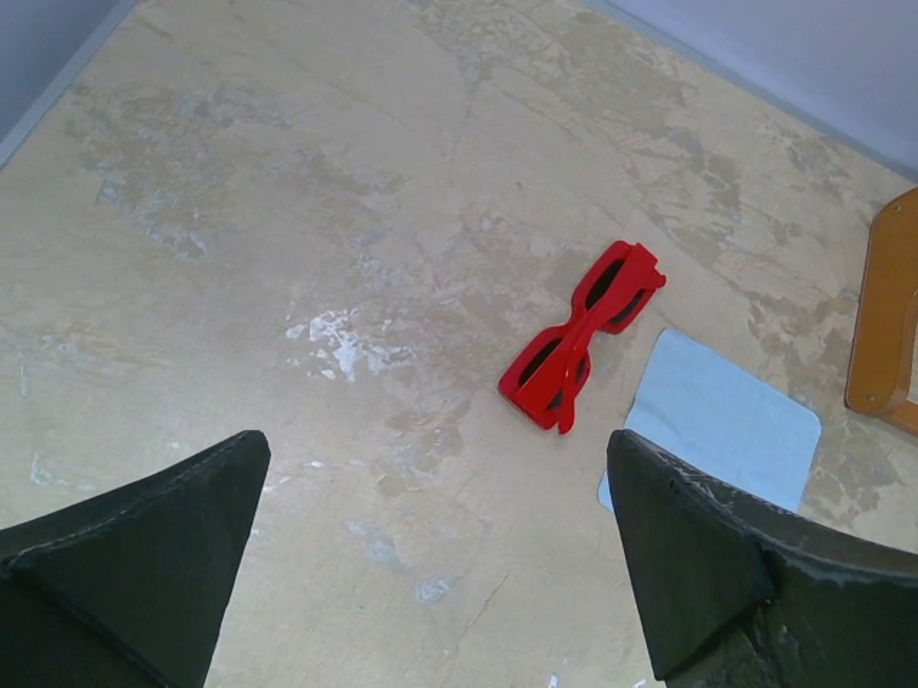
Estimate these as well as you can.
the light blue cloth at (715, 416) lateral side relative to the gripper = right
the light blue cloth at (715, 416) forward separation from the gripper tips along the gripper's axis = 14.1 centimetres
